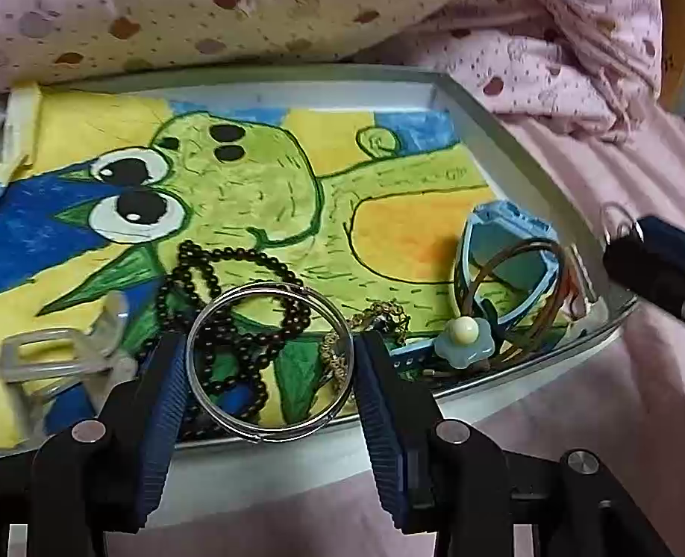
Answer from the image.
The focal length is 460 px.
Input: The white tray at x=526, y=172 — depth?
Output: The white tray at x=526, y=172 sits 28.5 centimeters from the camera.
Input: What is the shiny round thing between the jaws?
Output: It is a silver-coloured metal ring or bangle.
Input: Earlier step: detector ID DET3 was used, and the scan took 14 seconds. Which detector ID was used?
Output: The detector ID used was DET3.
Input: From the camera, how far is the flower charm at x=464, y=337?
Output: The range from the camera to the flower charm at x=464, y=337 is 17.3 centimeters.
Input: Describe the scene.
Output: A pale-rimmed tray painted with a green cartoon creature sits on pink fabric, with a spotted cloth behind it. The tray holds dark beads, a grey plastic clip, a small chain and blue items with a flower decoration. A gripper with blue-lined jaws is at the front with a silver ring between them.
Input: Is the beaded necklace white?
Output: No, the beaded necklace is black.
